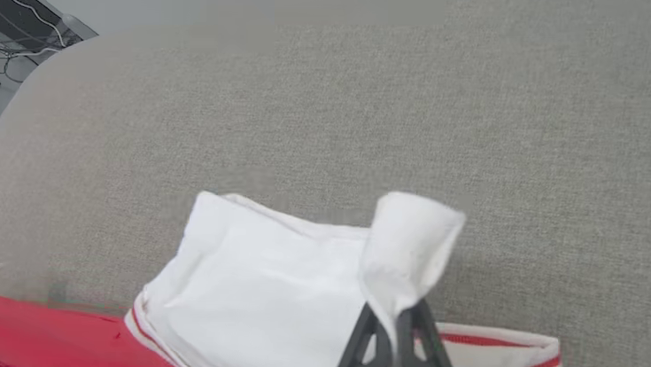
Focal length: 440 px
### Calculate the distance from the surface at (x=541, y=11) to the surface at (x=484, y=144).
approx. 9.7 cm

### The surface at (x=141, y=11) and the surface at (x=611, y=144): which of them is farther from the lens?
the surface at (x=141, y=11)

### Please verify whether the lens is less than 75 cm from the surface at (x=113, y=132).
yes

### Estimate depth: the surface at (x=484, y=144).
approx. 21.2 cm

